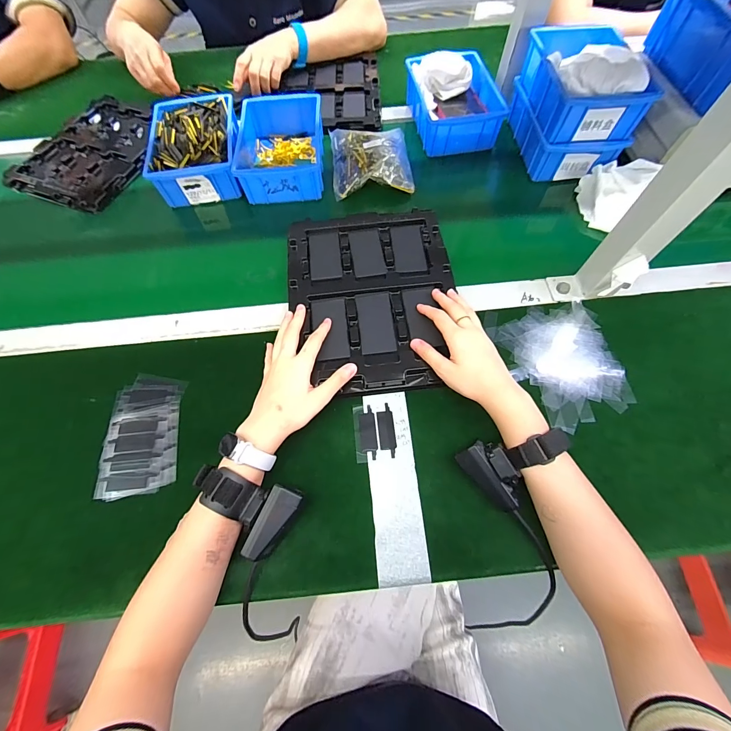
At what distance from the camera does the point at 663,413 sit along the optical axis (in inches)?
15.24

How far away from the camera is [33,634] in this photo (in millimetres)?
784

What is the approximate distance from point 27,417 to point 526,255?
32.91 inches

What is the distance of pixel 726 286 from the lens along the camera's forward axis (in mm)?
455

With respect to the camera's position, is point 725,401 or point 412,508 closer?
point 412,508

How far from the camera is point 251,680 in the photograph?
0.917 meters

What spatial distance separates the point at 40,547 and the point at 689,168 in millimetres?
735

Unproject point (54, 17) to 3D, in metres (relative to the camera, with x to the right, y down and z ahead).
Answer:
(-0.683, -0.764, 0.728)

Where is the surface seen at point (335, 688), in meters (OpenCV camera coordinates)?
(-0.037, 0.399, 0.409)

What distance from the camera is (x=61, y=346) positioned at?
1.498ft

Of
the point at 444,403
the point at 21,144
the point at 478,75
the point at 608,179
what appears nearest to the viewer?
the point at 444,403

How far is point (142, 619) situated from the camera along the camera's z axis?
27.5 cm

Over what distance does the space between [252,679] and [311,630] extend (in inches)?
28.33

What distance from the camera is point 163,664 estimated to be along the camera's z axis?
0.268 metres

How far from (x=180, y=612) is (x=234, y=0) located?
3.673 ft

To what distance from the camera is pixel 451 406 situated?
15.40 inches

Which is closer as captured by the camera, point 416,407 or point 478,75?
point 416,407

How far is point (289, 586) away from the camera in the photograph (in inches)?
12.80

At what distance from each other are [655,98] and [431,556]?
0.656 metres

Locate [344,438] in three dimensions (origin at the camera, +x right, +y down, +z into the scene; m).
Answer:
(-0.025, 0.085, 0.387)

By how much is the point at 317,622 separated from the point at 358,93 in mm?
942

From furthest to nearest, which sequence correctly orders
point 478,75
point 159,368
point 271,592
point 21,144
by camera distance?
point 21,144 → point 478,75 → point 159,368 → point 271,592

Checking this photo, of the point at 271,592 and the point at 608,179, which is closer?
the point at 271,592
